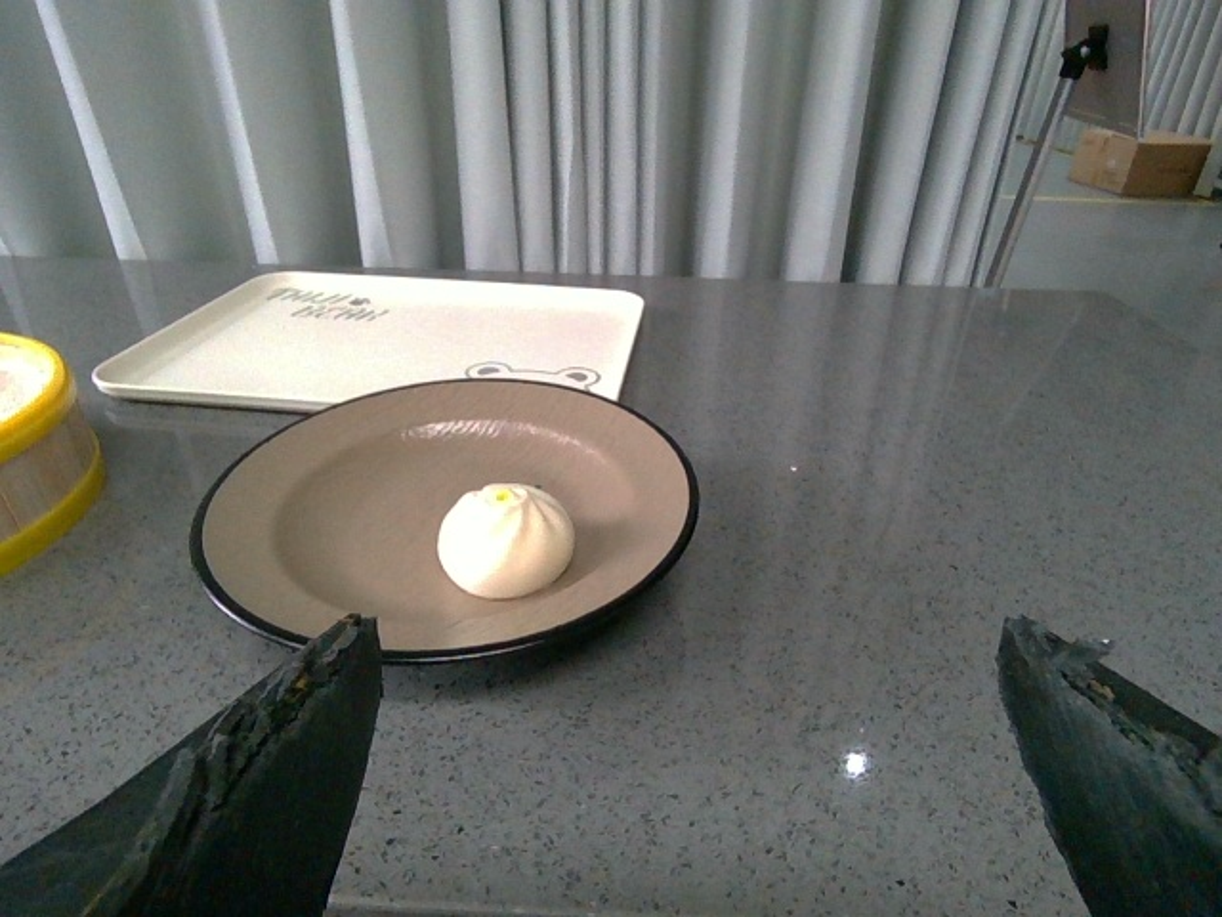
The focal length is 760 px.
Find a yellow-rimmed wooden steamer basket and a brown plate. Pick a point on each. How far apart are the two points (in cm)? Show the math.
Yellow-rimmed wooden steamer basket: at (52, 472), depth ≈ 38.3 cm
Brown plate: at (316, 530), depth ≈ 35.9 cm
Offset across the image ≈ 14.7 cm
Depth offset = 38.3 - 35.9 = 2.4 cm
Distance = sqrt(offset across the image^2 + depth offset^2) = sqrt(14.7^2 + 2.4^2) = 14.9 cm
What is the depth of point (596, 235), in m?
0.795
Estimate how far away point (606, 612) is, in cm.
28.1
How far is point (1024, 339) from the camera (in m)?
0.666
